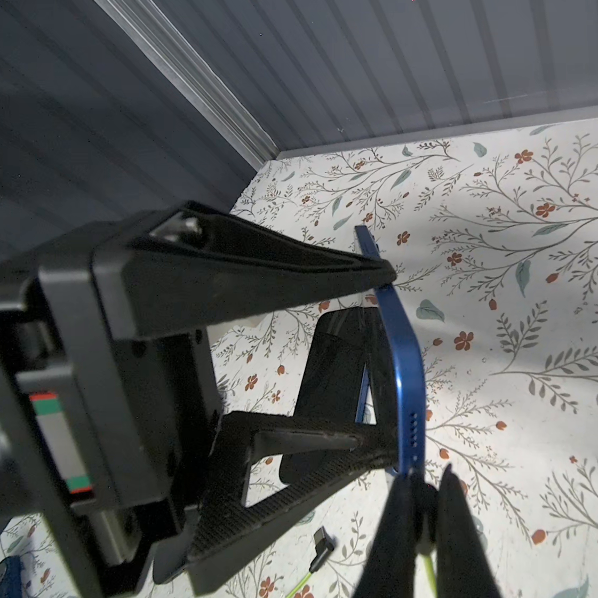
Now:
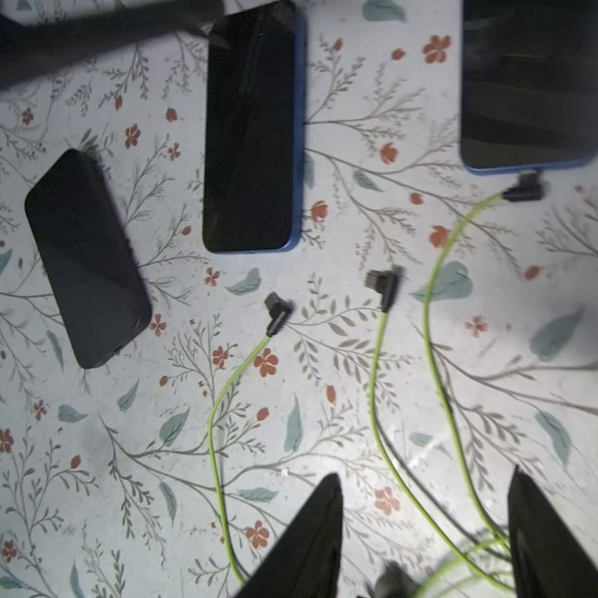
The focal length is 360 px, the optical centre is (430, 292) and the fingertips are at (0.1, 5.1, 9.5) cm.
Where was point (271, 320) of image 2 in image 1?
[316, 555]
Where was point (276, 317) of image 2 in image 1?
[320, 552]
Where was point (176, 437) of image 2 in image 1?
out of view
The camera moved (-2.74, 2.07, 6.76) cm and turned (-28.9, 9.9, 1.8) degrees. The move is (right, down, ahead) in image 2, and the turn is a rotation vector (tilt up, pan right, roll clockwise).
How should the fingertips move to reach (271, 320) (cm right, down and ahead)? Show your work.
In image 1: (316, 555)
Lens distortion: small, but non-square pixels can throw off triangulation
Depth ≈ 21.5 cm
Right of the camera = (x - centre x) · depth / focal length = (271 - 430) · 21.5 / 360 = -9.5 cm
Down from the camera = (y - centre y) · depth / focal length = (320 - 292) · 21.5 / 360 = 1.7 cm
Offset = (right, down, depth) - fingertips = (-9.5, 1.7, 21.5) - (0.1, 5.1, 9.5) = (-9.6, -3.4, 12.0) cm
Between the fingers? no
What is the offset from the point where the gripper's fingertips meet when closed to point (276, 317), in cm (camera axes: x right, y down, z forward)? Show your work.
In image 1: (320, 552)
Lens distortion: small, but non-square pixels can throw off triangulation
Depth ≈ 21.5 cm
Right of the camera = (x - centre x) · depth / focal length = (276 - 430) · 21.5 / 360 = -9.2 cm
Down from the camera = (y - centre y) · depth / focal length = (317 - 292) · 21.5 / 360 = 1.5 cm
Offset = (right, down, depth) - fingertips = (-9.2, 1.5, 21.5) - (0.1, 5.1, 9.5) = (-9.3, -3.6, 12.0) cm
Between the fingers? no
